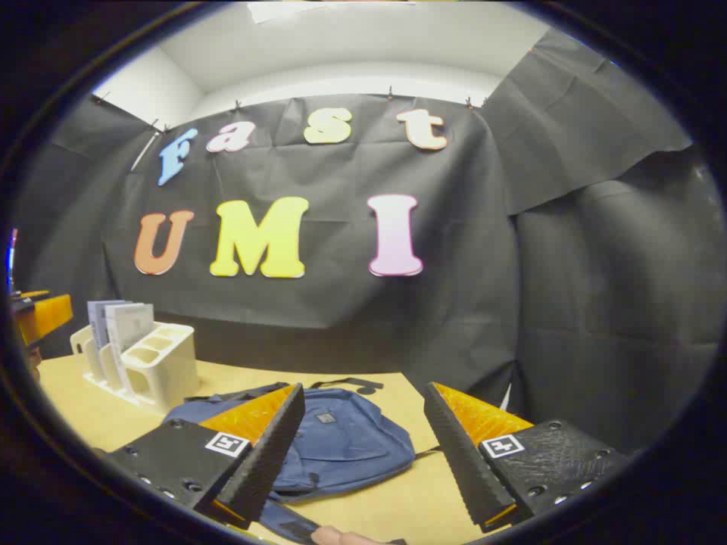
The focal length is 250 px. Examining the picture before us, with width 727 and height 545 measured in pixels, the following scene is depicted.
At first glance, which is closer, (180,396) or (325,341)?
(180,396)

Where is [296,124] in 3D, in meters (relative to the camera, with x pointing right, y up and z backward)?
(-0.281, 0.730, -0.866)

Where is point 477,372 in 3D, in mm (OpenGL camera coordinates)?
(388, -370, -714)

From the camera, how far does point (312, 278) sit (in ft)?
2.55

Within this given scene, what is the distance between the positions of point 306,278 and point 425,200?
18.94 inches

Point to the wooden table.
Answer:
(413, 499)

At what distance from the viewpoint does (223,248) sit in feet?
2.52

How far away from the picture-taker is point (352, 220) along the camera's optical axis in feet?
2.66

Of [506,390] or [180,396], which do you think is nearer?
[180,396]

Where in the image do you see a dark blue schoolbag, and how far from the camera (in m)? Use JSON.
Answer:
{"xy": [329, 446], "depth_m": 0.309}

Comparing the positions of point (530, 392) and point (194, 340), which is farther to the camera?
point (194, 340)

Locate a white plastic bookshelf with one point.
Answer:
(155,363)

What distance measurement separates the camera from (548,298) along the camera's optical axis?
56.5cm

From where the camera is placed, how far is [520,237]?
2.247 feet

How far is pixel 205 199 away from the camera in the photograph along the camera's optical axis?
78.8 centimetres

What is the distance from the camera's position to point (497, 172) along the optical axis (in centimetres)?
76.5

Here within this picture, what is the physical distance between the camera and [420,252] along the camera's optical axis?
78.0cm

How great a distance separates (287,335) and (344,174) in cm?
66.2

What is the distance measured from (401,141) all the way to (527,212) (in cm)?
55.0

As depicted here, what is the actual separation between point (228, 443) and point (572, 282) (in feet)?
2.42
